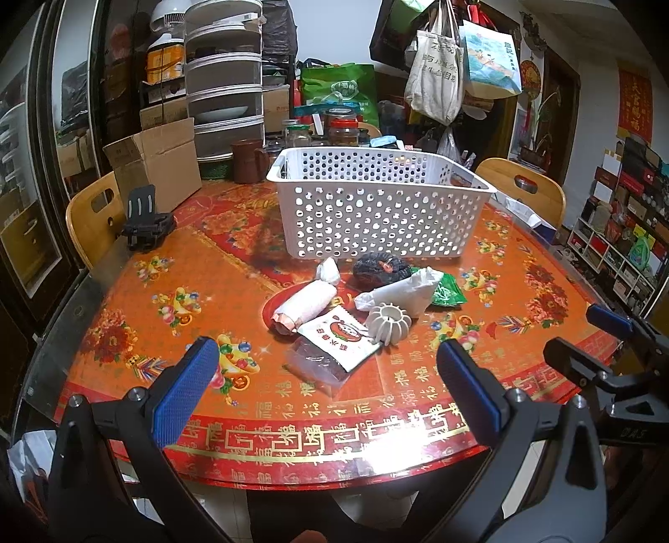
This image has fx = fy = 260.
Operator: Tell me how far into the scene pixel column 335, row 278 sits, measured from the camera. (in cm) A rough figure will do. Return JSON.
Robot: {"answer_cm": 30}
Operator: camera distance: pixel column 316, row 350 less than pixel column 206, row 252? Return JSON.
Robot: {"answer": true}
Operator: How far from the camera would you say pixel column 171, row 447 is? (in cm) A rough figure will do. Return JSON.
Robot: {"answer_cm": 15}
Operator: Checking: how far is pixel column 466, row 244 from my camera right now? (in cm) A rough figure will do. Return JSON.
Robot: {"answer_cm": 34}
